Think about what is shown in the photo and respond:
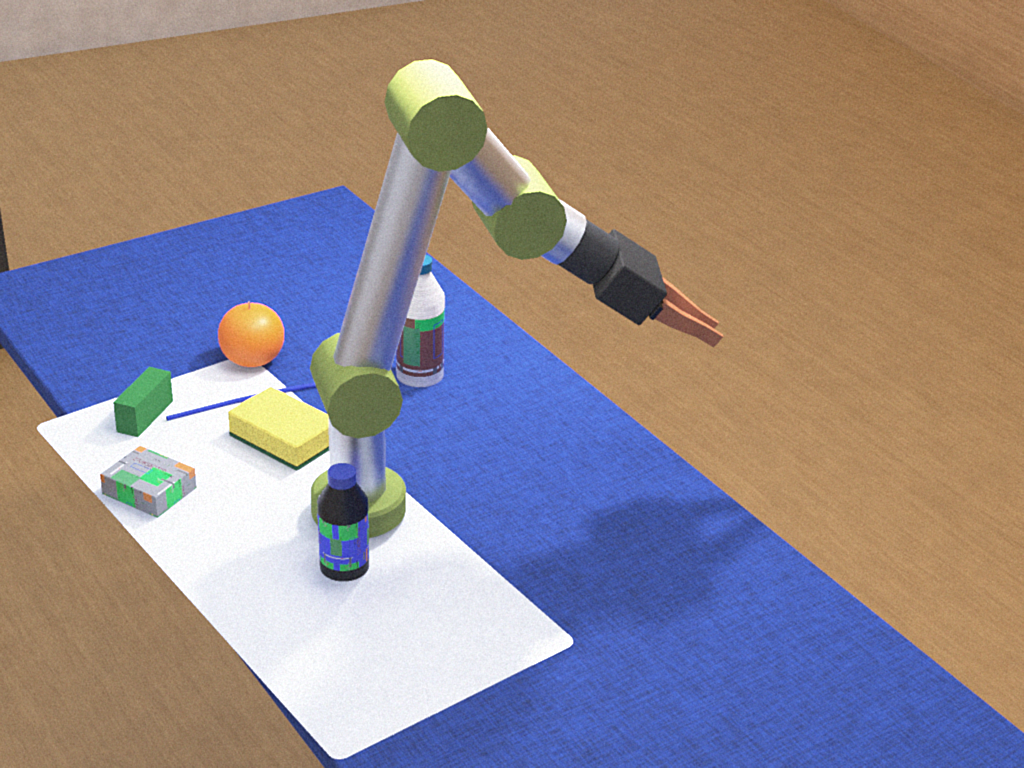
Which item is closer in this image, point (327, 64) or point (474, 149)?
point (474, 149)

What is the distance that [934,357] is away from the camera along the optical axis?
3.886 meters

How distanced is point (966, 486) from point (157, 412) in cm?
194.0

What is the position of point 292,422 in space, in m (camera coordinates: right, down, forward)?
(-0.260, 0.046, 2.033)

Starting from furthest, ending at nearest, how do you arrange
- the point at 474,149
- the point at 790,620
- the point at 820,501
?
the point at 820,501
the point at 790,620
the point at 474,149

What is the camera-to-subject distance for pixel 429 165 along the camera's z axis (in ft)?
5.544

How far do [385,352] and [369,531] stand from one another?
0.716 feet

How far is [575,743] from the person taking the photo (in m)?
1.655

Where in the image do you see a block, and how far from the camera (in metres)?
[143, 402], 2.053 metres

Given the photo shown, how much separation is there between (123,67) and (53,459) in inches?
79.39

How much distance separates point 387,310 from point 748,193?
2905mm

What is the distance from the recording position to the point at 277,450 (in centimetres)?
201.7

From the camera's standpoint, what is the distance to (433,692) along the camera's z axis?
1708 mm

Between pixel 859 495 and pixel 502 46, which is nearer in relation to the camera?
pixel 859 495

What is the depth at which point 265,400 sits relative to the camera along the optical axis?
2.070 m

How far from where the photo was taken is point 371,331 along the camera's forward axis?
1.791 metres

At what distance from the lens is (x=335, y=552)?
1.826 m

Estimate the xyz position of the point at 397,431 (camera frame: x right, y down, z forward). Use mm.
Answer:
(-139, 58, 2088)

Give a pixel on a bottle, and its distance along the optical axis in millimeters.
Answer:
(423, 334), 2130 millimeters
